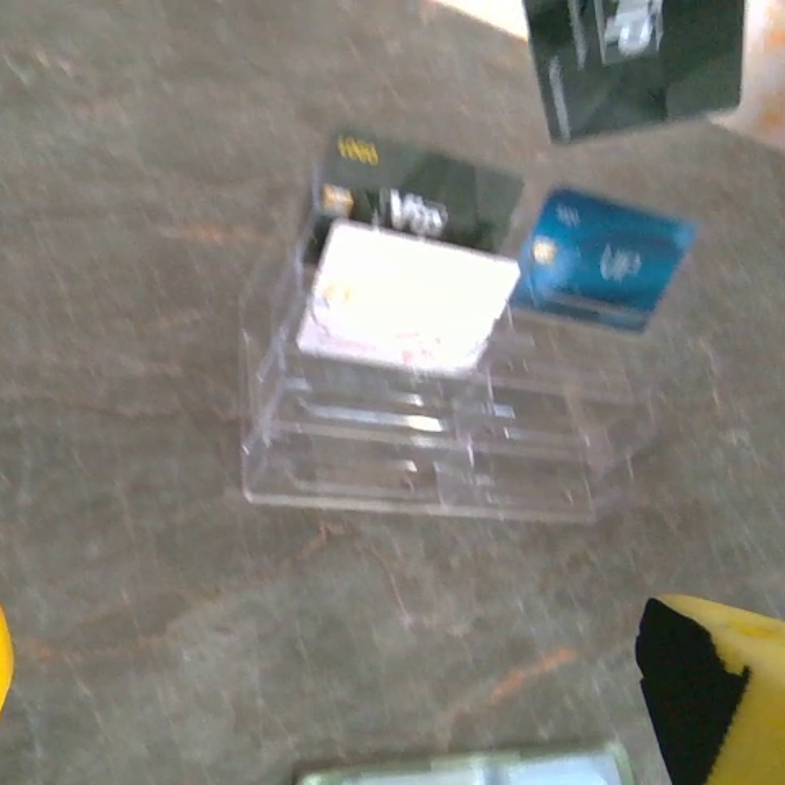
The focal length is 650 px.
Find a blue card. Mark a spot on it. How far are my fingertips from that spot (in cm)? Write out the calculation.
Where the fingertips would meet: pixel (319, 632), depth ≈ 9.4 cm
Blue card: pixel (601, 260), depth ≈ 29.3 cm
Ahead = object depth − fingertip depth = 29.3 − 9.4 = 19.9 cm
Right of the fingertips ≈ 13.1 cm
Down from the fingertips ≈ -9.6 cm
Straight-line distance = √(ahead² + right² + down²) = √(19.9² + 13.1² + (-9.6)²) = 25.7 cm
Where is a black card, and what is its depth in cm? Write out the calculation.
Location: (622, 64)
Edges: (537, 71), (741, 71)
Apparent size = 741 − 537 = 204 px
Actual size ≈ 5.7 cm
Distance = focal length × actual size / apparent size = 650 × 5.7 / 204 = 18.2 cm
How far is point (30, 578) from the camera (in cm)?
23.3
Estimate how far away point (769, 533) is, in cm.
39.8
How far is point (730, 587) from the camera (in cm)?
36.4
